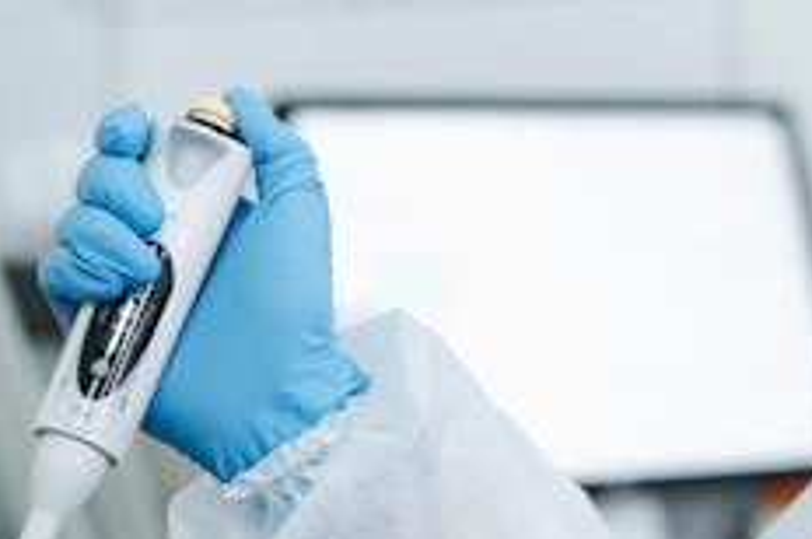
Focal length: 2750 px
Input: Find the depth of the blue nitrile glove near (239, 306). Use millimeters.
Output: approx. 1112 mm
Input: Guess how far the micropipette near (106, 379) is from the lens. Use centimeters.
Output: approx. 106.7 cm
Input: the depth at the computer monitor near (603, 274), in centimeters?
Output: approx. 192.2 cm
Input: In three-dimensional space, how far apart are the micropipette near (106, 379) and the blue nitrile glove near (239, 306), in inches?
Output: approx. 2.9 in
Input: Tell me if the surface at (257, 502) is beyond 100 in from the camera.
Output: nope
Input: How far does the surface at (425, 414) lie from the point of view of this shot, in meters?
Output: approx. 1.088 m
